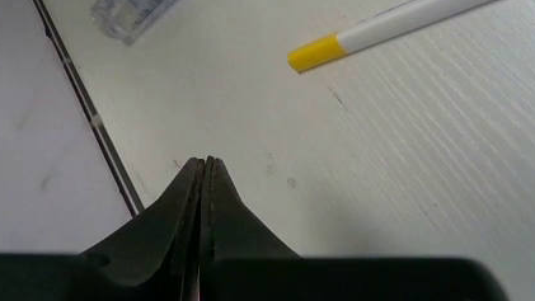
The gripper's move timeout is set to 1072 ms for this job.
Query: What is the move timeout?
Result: The move timeout is 1072 ms.
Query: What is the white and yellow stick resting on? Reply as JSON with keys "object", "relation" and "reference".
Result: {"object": "white and yellow stick", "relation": "on", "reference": "pale surface"}
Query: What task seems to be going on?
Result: The gripper seems to be approaching an object on the pale surface, perhaps to pick it up.
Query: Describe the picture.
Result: A dark gripper points toward a pale surface with a white, yellow-ended pen-like object and part of a clear plastic object at the top edge.
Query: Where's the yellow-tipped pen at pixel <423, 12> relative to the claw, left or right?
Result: right
